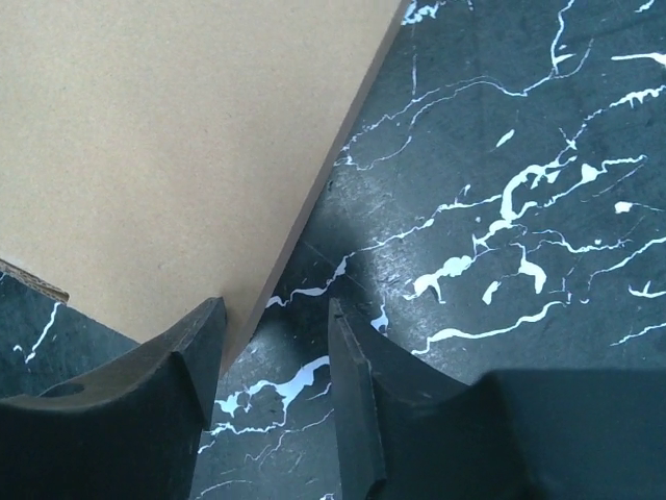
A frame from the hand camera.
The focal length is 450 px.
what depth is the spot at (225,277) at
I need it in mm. That's 148 millimeters.
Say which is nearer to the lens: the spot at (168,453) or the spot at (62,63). the spot at (168,453)
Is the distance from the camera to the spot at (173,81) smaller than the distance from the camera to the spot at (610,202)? Yep.
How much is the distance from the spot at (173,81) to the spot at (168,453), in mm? About 117 millimeters.
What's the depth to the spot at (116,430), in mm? Roughly 57 millimeters.
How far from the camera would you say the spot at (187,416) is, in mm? Roughly 92 millimeters from the viewpoint.
